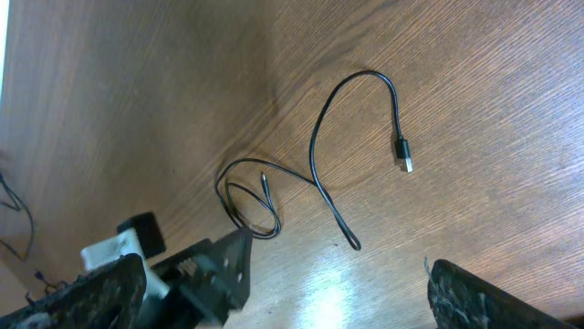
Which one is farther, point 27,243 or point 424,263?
point 27,243

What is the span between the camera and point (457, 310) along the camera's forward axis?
0.079 metres

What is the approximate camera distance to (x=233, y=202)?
392 millimetres

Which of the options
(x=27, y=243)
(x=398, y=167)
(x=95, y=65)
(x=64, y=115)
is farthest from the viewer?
(x=27, y=243)

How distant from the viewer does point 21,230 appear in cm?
75.8

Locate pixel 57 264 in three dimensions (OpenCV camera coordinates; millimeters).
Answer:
(-583, 254, 738)

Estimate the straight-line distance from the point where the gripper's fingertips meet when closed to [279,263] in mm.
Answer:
319

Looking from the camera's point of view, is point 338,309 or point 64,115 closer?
point 338,309

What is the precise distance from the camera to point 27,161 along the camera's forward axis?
60.4 centimetres

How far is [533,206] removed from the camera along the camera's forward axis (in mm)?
245

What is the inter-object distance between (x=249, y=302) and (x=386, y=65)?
0.391 m

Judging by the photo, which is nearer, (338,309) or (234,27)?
(234,27)

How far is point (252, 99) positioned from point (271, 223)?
157 millimetres

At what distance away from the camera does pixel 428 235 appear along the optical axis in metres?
0.294

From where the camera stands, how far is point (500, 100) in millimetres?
228

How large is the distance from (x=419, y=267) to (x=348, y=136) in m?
0.159

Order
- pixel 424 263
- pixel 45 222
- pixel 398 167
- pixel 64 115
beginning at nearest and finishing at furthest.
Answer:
pixel 398 167, pixel 424 263, pixel 64 115, pixel 45 222

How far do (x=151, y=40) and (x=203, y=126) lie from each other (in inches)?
4.66

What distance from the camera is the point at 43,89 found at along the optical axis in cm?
48.5

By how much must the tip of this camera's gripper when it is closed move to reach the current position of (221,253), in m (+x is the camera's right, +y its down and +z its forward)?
(-0.065, 0.051, 0.189)

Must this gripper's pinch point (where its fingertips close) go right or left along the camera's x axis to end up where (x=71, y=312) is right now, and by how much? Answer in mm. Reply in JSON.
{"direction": "left", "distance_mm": 47}

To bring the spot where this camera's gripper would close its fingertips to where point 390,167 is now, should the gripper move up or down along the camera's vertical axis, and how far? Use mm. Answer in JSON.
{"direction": "up", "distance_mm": 31}

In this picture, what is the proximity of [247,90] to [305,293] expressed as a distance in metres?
0.275

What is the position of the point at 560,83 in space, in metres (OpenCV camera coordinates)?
(0.194, -0.057, 0.210)

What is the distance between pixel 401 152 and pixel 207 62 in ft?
0.746

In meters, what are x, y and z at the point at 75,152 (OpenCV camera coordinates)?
(-0.377, -0.020, 0.516)

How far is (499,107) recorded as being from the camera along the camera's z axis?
230 mm
